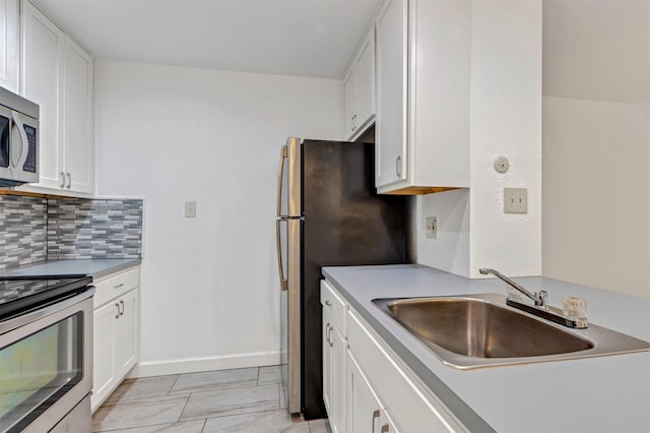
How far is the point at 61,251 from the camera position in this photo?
2264 mm

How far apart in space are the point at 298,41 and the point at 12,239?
2.19 meters

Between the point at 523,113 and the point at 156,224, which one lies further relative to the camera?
the point at 156,224

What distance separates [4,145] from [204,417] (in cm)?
174

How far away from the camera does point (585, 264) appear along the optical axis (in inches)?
99.0

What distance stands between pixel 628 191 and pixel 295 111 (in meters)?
2.78

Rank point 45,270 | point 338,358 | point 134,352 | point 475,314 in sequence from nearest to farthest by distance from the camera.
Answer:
point 475,314, point 338,358, point 45,270, point 134,352

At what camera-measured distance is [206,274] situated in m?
2.47

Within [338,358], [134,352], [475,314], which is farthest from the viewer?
[134,352]

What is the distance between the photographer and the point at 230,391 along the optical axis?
215 cm

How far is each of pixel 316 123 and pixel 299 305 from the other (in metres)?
1.54

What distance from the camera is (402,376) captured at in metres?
0.75

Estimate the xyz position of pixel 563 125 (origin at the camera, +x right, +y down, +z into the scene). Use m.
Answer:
(2.00, -0.76, 2.62)

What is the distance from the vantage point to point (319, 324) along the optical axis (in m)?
1.83

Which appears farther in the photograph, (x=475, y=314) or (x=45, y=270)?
(x=45, y=270)

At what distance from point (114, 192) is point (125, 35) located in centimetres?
109

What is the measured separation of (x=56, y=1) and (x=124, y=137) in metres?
0.88

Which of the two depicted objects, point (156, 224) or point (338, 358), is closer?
point (338, 358)

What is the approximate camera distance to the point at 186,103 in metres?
2.46

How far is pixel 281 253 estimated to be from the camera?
6.60 feet

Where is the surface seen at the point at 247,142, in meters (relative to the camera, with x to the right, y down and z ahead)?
(-0.63, -0.60, 2.54)

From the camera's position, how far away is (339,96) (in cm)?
268

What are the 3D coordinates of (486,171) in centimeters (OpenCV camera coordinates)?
(77, -21, 149)
